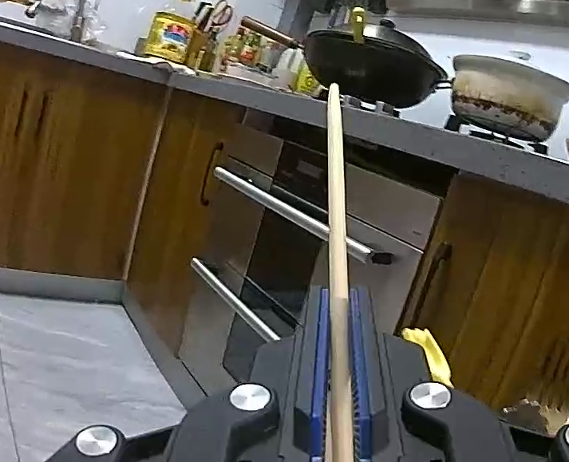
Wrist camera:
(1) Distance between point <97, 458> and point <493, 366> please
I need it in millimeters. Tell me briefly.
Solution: The distance from point <97, 458> to point <493, 366> is 552 millimeters.
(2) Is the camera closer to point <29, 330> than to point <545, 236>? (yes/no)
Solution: No
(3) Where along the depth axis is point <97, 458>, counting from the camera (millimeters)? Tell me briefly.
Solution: From the lens, point <97, 458> is about 69 millimeters away.
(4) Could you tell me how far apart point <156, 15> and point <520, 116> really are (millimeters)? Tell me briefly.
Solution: The distance from point <156, 15> to point <520, 116> is 1372 millimeters.
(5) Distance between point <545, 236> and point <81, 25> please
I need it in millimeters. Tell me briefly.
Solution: The direct distance between point <545, 236> and point <81, 25> works out to 1683 millimeters.
